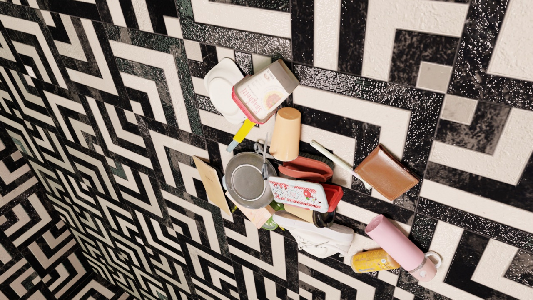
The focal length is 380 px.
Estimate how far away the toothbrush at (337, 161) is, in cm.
96.5
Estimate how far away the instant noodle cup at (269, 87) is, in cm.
90.0
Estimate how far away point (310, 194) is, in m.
0.97
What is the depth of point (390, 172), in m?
0.88
